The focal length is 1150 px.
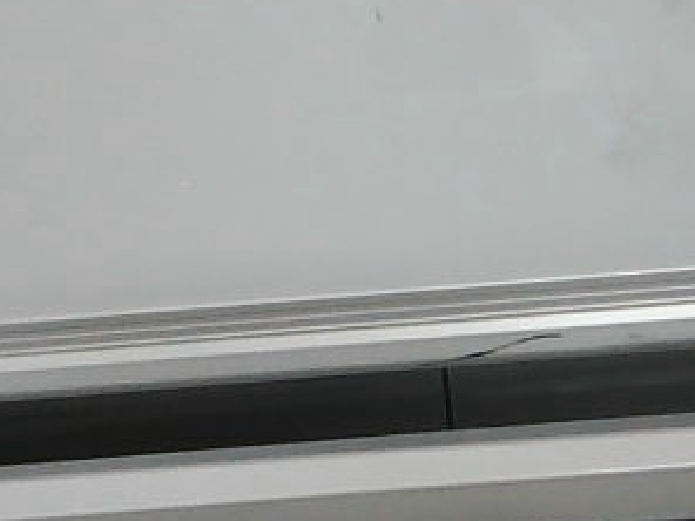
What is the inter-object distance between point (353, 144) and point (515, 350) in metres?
0.062

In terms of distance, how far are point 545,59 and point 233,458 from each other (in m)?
0.133

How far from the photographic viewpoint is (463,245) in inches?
9.81

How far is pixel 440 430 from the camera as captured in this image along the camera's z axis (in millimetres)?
287

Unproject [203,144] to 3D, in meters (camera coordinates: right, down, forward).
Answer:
(-0.029, -0.024, 0.241)

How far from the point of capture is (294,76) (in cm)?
23.1

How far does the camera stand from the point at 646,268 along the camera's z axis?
24.9 cm

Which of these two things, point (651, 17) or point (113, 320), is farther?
point (113, 320)

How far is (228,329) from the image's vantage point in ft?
0.878

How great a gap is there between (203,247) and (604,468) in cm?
11.0

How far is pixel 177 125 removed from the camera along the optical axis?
0.240 meters

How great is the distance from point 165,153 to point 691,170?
0.355ft

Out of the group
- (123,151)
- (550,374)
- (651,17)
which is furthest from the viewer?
(550,374)

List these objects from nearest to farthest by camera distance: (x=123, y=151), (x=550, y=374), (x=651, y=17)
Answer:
(x=651, y=17), (x=123, y=151), (x=550, y=374)

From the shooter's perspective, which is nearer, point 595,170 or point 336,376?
point 595,170

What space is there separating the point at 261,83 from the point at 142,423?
9.9 centimetres

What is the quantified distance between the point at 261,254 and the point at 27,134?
2.06 inches

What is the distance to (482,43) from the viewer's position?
8.79 inches

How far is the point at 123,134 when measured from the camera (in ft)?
0.793

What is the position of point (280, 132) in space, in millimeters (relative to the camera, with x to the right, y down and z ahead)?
(-13, -26, 238)

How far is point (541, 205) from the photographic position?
0.242m

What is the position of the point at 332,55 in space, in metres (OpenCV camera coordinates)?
(-0.003, -0.040, 0.228)

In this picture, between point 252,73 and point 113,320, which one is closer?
point 252,73
